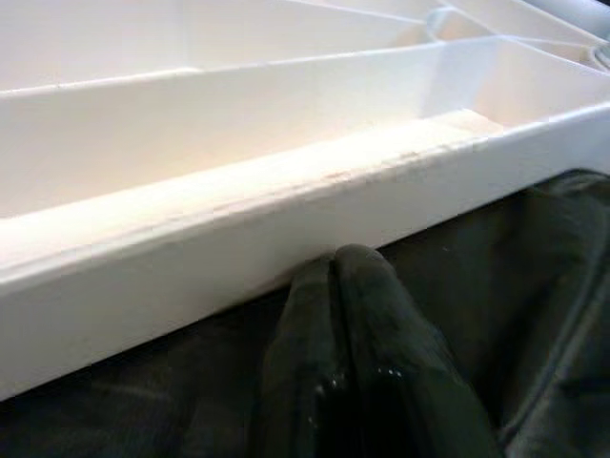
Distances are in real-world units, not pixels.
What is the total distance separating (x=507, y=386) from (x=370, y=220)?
2.05 inches

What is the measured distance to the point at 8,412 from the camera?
0.238 feet

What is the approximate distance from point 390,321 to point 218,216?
0.033 m

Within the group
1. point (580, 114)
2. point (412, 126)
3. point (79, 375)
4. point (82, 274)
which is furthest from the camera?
point (412, 126)

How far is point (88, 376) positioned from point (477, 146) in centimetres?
10.1

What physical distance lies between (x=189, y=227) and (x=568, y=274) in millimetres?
113

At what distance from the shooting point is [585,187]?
14.9 centimetres

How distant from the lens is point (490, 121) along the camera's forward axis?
0.600ft

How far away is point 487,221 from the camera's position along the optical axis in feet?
0.441

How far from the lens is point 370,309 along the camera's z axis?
2.52 inches

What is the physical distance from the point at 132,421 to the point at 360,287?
53 mm

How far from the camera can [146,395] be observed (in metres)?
0.079

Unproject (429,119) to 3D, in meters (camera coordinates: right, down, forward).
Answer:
(0.057, -0.049, 0.178)

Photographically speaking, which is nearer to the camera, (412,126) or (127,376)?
(127,376)

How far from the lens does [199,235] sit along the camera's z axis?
0.208 ft

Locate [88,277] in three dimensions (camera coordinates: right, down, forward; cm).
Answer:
(-3.3, 0.8, 5.7)

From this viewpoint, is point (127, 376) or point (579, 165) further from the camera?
point (579, 165)

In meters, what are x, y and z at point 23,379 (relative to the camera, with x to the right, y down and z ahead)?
(-0.051, 0.028, 0.069)

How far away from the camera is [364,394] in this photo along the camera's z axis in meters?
0.057

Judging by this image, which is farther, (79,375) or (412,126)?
(412,126)

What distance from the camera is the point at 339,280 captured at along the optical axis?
74 millimetres

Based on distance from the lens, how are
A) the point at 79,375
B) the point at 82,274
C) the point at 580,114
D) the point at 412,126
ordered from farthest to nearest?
the point at 412,126
the point at 580,114
the point at 79,375
the point at 82,274

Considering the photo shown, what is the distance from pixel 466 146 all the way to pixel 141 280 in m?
0.074
